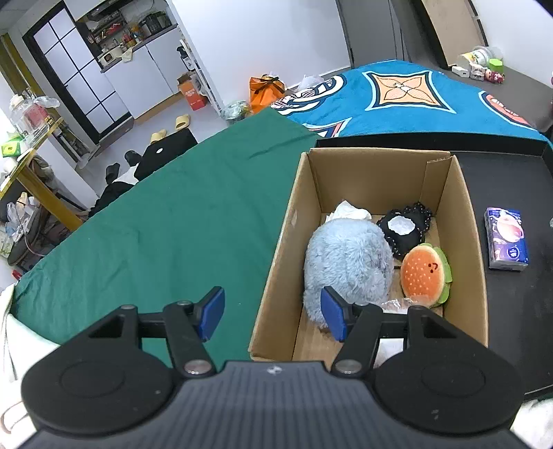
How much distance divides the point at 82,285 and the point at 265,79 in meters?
1.26

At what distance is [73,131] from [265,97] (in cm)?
260.4

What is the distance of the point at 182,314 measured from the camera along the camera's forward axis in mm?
88

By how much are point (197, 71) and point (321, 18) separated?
85.2 centimetres

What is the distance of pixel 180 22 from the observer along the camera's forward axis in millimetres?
988

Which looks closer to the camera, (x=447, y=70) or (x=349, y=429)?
(x=349, y=429)

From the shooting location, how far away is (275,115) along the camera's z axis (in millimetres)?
521

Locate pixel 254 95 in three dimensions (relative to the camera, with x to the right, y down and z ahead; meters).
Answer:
(-0.100, -0.730, 1.259)

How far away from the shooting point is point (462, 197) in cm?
17.2

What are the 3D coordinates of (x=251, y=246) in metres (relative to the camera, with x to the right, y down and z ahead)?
(-0.029, 0.022, 0.342)

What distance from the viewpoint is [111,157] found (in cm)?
209.3

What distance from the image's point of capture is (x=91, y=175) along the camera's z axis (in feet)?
6.75

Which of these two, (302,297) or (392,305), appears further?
(302,297)

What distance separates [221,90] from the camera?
1300 millimetres

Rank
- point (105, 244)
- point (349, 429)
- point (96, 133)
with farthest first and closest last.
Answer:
point (96, 133) → point (105, 244) → point (349, 429)

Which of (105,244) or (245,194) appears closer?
(245,194)

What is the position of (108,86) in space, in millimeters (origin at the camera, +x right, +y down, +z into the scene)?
(-1881, -1633, 2140)

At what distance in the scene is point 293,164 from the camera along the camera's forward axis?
410 mm

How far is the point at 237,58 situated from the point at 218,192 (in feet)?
3.87

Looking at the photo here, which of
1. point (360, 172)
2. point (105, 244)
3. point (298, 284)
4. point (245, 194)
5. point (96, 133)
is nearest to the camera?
point (298, 284)

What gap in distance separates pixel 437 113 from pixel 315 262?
40.5 cm

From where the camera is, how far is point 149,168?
1061mm

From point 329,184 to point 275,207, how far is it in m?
0.11
